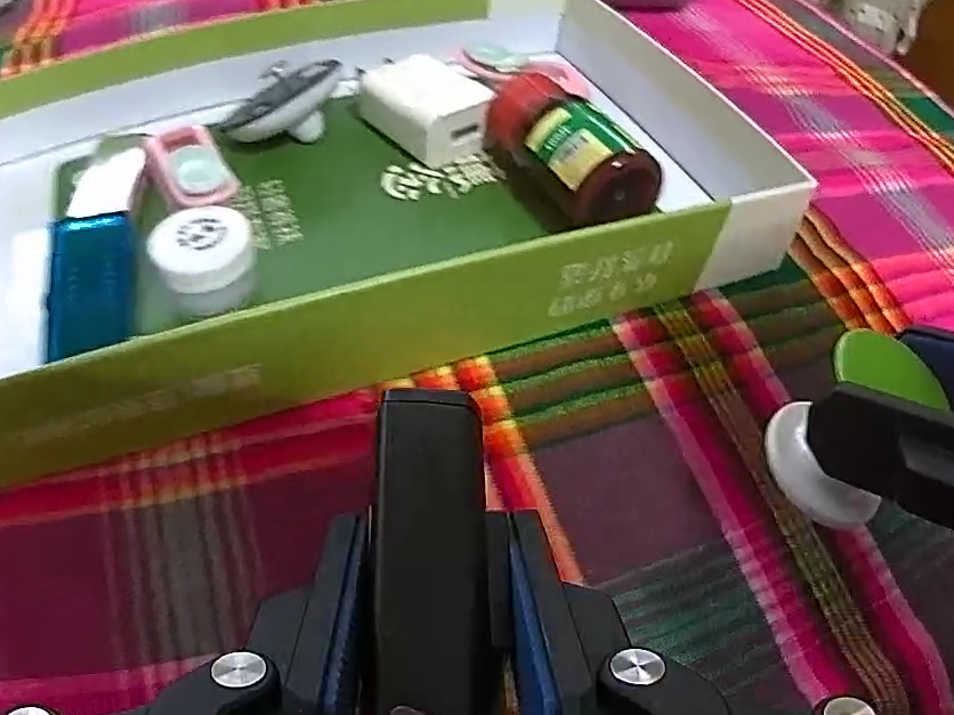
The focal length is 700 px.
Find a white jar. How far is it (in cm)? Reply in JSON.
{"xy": [203, 252], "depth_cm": 16.7}
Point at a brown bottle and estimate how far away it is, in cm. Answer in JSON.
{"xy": [580, 155], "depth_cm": 18.4}
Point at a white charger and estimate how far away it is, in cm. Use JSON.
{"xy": [426, 110], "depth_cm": 21.1}
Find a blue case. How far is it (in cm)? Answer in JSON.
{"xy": [89, 286], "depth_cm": 15.6}
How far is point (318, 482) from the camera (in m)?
0.152
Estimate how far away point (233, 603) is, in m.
0.133
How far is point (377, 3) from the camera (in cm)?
23.8
